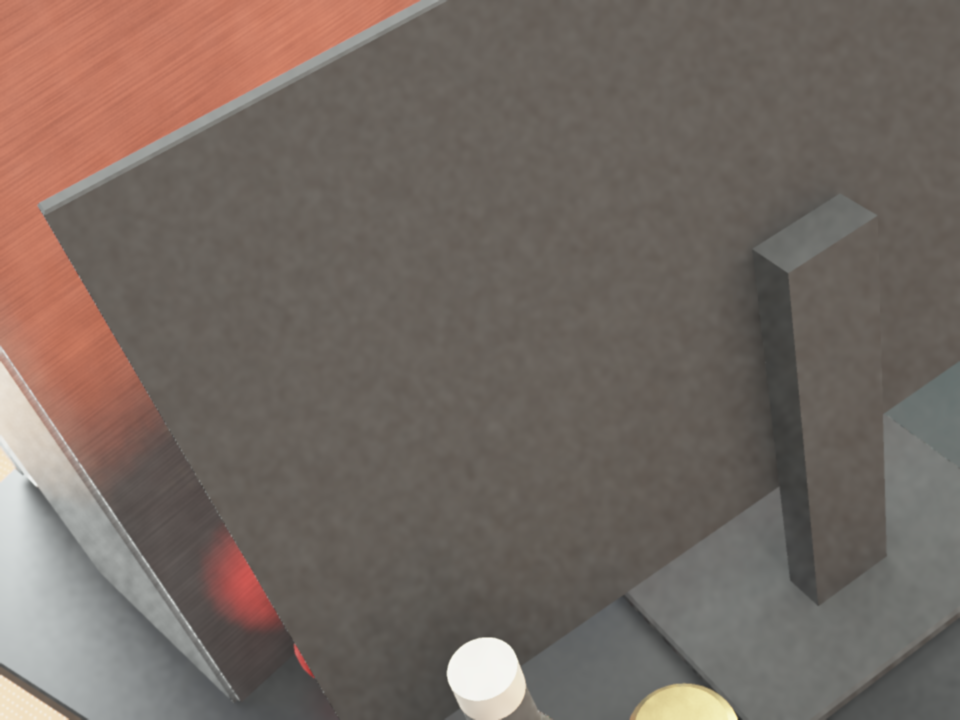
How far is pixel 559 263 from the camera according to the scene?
22.13 inches

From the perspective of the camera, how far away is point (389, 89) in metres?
0.471

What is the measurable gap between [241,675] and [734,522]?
331 mm

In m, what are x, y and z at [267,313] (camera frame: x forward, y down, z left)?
(0.494, -0.017, 0.080)

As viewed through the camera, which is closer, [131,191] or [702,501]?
[131,191]

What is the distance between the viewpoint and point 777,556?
82.2 centimetres

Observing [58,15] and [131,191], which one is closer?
[131,191]

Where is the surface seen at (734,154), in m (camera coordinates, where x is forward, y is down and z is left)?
(0.585, -0.091, -0.113)

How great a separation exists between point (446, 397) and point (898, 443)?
41.4cm

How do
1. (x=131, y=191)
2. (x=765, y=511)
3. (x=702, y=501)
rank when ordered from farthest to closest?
(x=765, y=511) → (x=702, y=501) → (x=131, y=191)

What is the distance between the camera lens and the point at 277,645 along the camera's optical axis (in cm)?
85.1

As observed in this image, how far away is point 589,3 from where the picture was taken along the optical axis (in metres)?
0.499

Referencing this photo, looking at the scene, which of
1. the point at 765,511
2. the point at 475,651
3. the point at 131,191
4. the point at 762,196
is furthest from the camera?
the point at 765,511

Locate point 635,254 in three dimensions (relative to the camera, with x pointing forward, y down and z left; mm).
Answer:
(584, -47, -69)

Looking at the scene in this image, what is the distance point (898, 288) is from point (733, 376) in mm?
114

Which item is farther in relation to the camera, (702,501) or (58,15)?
(702,501)

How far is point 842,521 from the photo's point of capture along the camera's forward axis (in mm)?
752

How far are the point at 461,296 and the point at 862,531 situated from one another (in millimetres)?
350

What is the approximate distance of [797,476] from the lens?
0.716 m

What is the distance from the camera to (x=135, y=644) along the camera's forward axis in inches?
35.54

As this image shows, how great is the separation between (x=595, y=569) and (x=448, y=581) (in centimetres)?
9.7

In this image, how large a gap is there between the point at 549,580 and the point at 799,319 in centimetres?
18.3

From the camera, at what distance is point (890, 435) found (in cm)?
86.8
